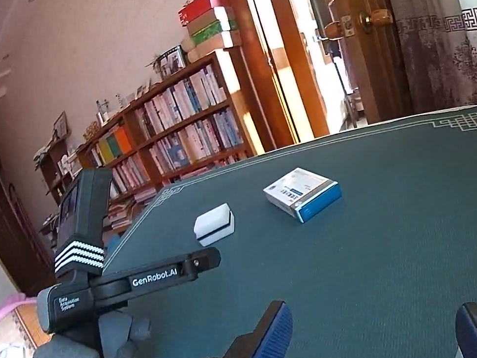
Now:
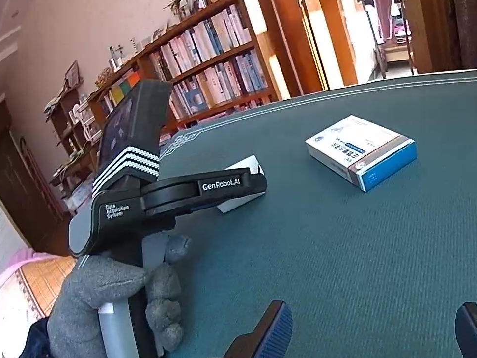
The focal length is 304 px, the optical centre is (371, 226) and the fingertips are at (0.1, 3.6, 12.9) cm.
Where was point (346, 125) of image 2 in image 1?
[292, 175]
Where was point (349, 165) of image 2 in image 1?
[291, 204]
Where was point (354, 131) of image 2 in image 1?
[298, 179]
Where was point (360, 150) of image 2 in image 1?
[299, 193]
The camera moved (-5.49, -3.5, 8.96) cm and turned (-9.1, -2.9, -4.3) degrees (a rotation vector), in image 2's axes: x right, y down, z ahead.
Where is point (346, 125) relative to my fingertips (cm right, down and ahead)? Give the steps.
Match in image 1: (292, 175)
Lens distortion: too large to triangulate
Estimated depth ≈ 30.7 cm
Right of the camera ≈ -2.7 cm
Down from the camera ≈ -10.6 cm
From the fingertips = (right, down, depth) - fingertips = (-2.7, -10.6, 30.7) - (0.1, 3.6, 12.9) = (-2.8, -14.2, 17.8) cm
Between the fingers? no
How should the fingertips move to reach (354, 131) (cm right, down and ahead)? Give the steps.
Match in image 1: (298, 179)
Lens distortion: too large to triangulate
Estimated depth ≈ 29.3 cm
Right of the camera ≈ -1.7 cm
Down from the camera ≈ -9.4 cm
From the fingertips = (right, down, depth) - fingertips = (-1.7, -9.4, 29.3) - (0.1, 3.6, 12.9) = (-1.8, -13.0, 16.4) cm
Between the fingers? no
